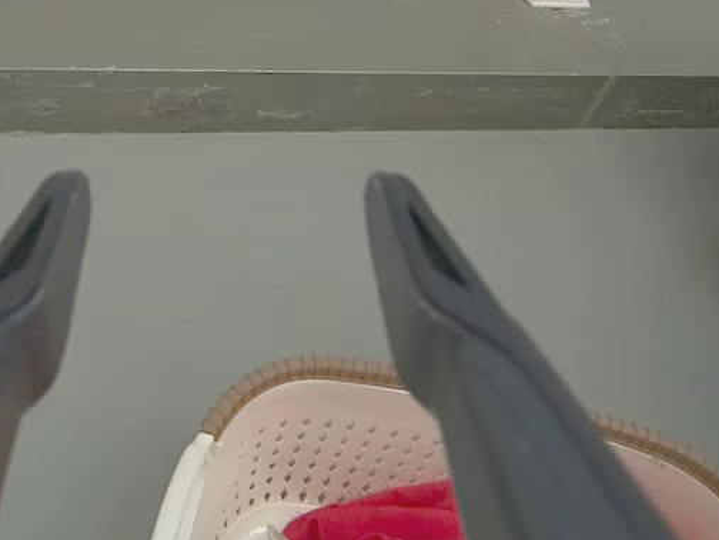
**How far is the low step @ [147, 95] from the surface at [477, 403] (centimeters)? Number only.**
56.7

**How far is the surface at [539, 86] from the surface at [601, 312] (centimeters)? Number only.**
22.5

**How far is the surface at [636, 322] from the surface at [518, 437] (centimeters)? Number only.**
59.2

